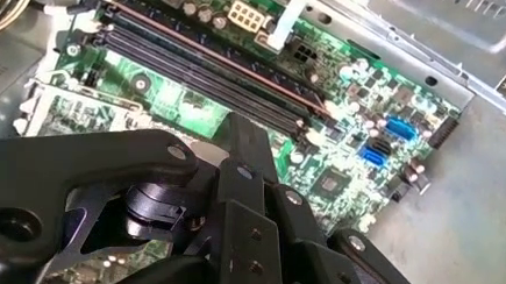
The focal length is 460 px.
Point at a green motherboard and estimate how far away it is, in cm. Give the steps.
Pixel: (366, 126)
Endpoints: (76, 23), (427, 181)
Span in pixels = sqrt((427 - 76)^2 + (181 - 23)^2) = 385 px
Real span ≈ 24.3 cm
Distance = focal length * real span / span in pixels = 460 * 24.3 / 385 = 29.0 cm
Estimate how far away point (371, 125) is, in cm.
29.9
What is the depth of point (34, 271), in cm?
6.7
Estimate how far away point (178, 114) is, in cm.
29.2
